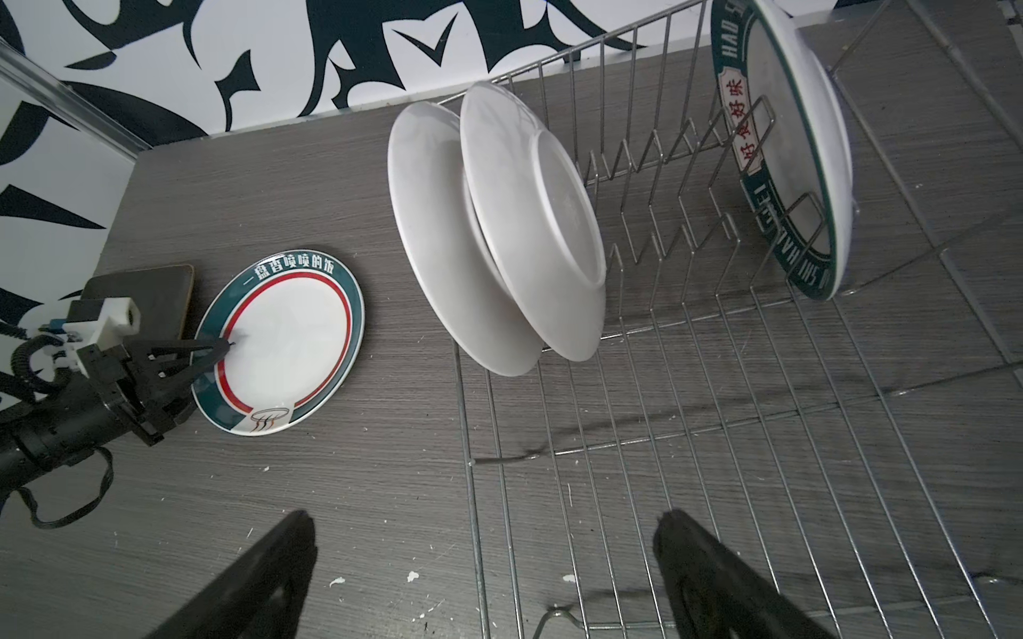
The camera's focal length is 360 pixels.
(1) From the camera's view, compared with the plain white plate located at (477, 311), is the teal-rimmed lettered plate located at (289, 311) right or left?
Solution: left
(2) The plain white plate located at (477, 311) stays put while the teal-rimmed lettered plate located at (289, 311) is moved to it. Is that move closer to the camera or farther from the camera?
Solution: closer
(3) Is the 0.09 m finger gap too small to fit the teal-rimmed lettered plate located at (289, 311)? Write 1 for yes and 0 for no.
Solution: 1
